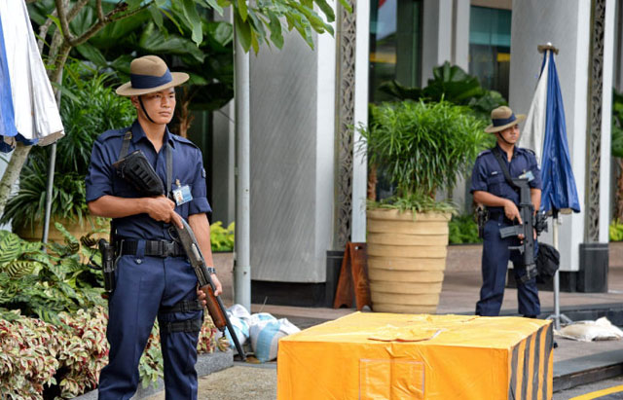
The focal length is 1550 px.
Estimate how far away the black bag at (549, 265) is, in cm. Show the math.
Edge pixels: (547, 243), (542, 283)
Real size ~ 37.6 cm
Size in pixels = sqrt((547 - 542)**2 + (283 - 243)**2) = 40 px
Depth = focal length * real size / size in pixels = 1550 * 37.6 / 40 = 1457.0 cm
